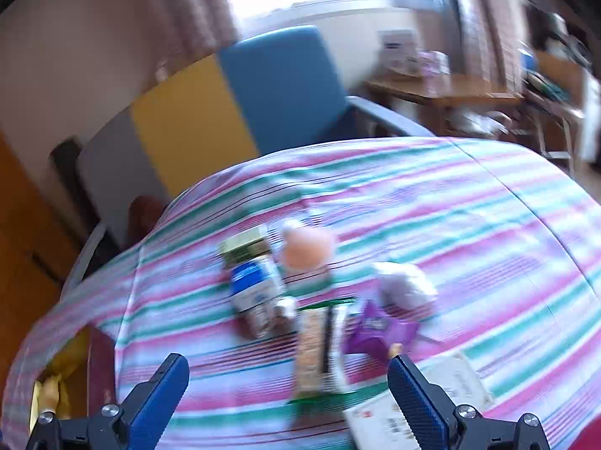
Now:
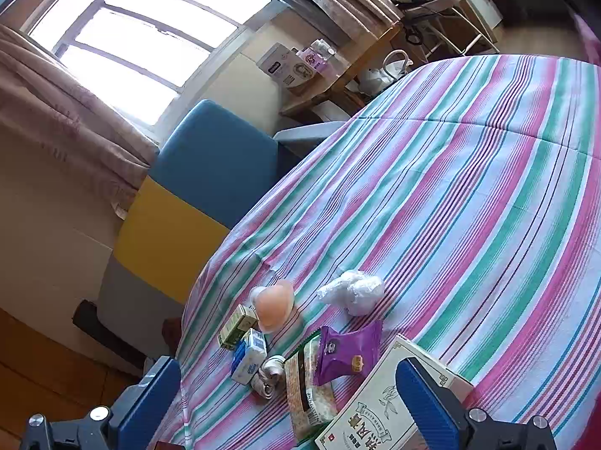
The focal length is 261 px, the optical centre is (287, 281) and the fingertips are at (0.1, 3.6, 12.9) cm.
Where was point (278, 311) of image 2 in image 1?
[314, 256]
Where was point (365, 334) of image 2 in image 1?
[409, 327]
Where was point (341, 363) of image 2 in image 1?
[380, 343]
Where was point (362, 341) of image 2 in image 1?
[404, 333]
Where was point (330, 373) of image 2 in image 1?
[362, 347]
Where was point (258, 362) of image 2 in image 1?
[270, 295]
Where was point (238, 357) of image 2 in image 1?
[246, 279]
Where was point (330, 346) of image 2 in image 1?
[379, 323]
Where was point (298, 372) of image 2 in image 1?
[323, 329]
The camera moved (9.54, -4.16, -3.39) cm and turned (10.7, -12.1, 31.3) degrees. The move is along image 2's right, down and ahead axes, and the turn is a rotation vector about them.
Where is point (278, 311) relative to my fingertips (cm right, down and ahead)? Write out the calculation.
In image 1: (314, 256)
Lens distortion: small
Corrected for the turn = (314, 256) rotated by (-10.7, 12.1, -31.3) degrees = (364, 277)
Parallax in x = 364 - 278 = 86 px
Pixels from centre = 364 - 287 = 77 px
Depth = (focal length × move right - pixels from centre × move ahead) / parallax = (261 × 9.54 - 77 × (-3.39)) / 86 = (2489.94 - (-261.03)) / 86 = 2750.97 / 86 = 32.0 cm
Right of the camera = (x - centre x) × depth / focal length = (278 - 287) × 32.0 / 261 = -1.1 cm
Down from the camera = (y - centre y) × depth / focal length = (311 - 281) × 32.0 / 261 = 3.7 cm
Offset = (right, down, depth) - fingertips = (-1.1, 3.7, 32.0) - (0.1, 3.6, 12.9) = (-1.2, 0.1, 19.1) cm
If I closed now, would that point be between the fingertips? no
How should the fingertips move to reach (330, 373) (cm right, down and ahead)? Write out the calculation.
In image 1: (362, 347)
Lens distortion: small
Corrected for the turn = (362, 347) rotated by (-10.7, 12.1, -31.3) degrees = (473, 335)
Parallax in x = 473 - 330 = 143 px
Pixels from centre = 473 - 287 = 186 px
Depth = (focal length × move right - pixels from centre × move ahead) / parallax = (261 × 9.54 - 186 × (-3.39)) / 143 = (2489.94 - (-630.54)) / 143 = 3120.48 / 143 = 21.8 cm
Right of the camera ≈ 3.8 cm
Down from the camera ≈ 8.1 cm
Offset = (right, down, depth) - fingertips = (3.8, 8.1, 21.8) - (0.1, 3.6, 12.9) = (3.7, 4.5, 8.9) cm
If I closed now, would that point be between the fingertips? no
